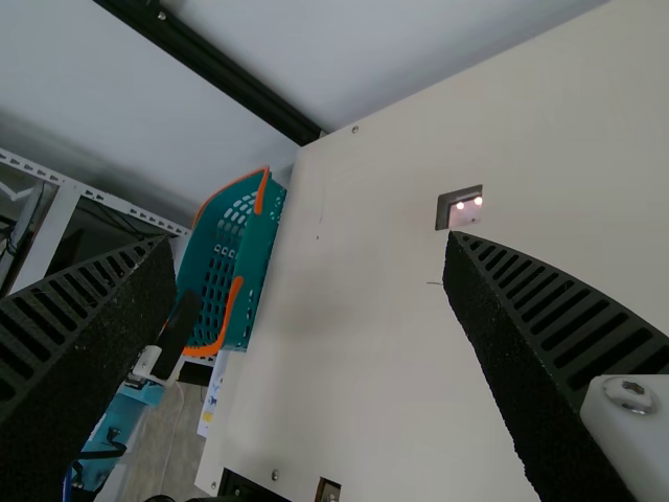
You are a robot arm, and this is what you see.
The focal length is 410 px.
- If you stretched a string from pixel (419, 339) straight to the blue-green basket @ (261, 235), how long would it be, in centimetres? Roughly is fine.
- ~39cm
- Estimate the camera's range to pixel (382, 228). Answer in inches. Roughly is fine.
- It's roughly 23in from the lens.
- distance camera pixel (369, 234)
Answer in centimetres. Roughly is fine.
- It's about 60cm away.
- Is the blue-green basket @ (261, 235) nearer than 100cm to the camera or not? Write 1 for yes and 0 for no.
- 1
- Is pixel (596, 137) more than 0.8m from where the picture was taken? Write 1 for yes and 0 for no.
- 0
